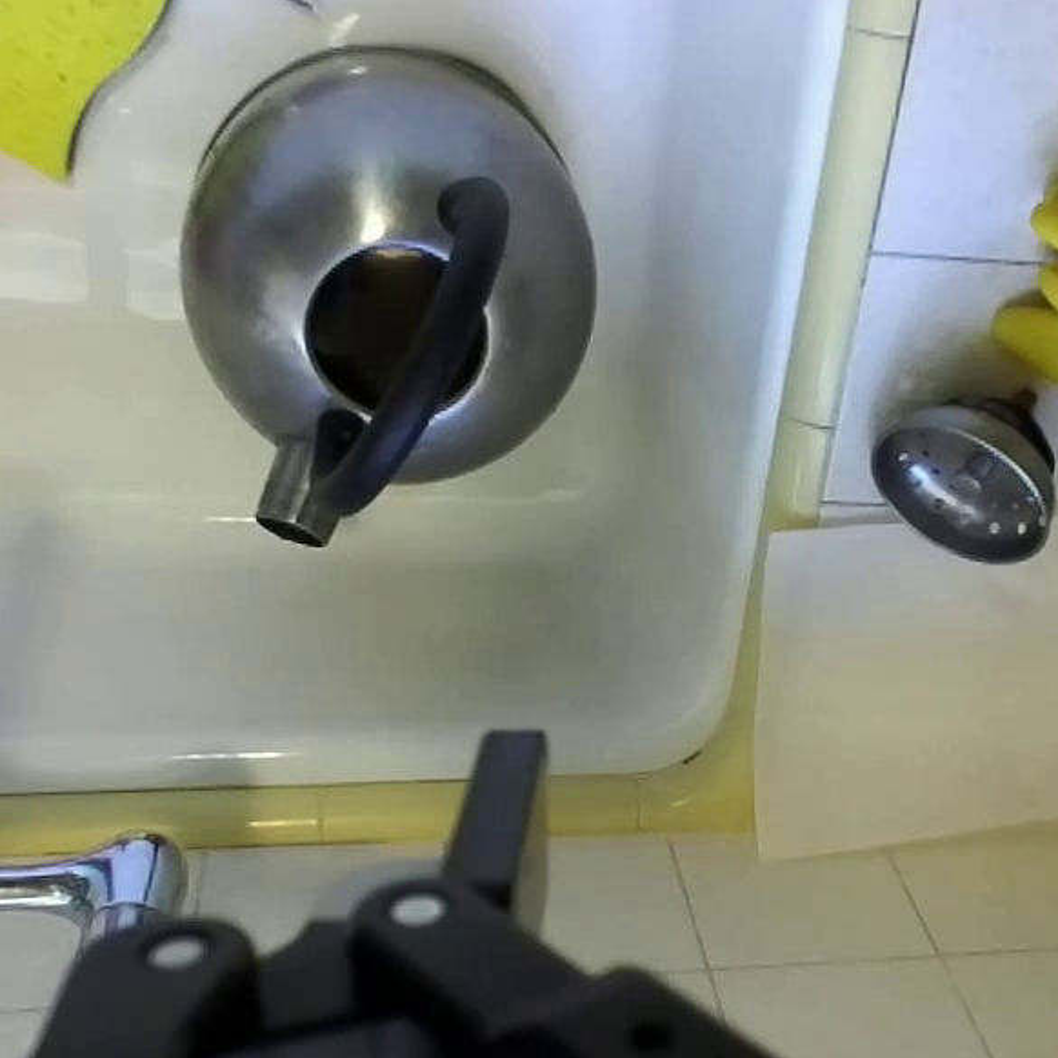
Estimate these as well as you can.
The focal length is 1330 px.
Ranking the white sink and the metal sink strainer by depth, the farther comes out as the white sink.
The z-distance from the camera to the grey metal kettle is 0.56 m.
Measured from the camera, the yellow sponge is 0.58 m away.
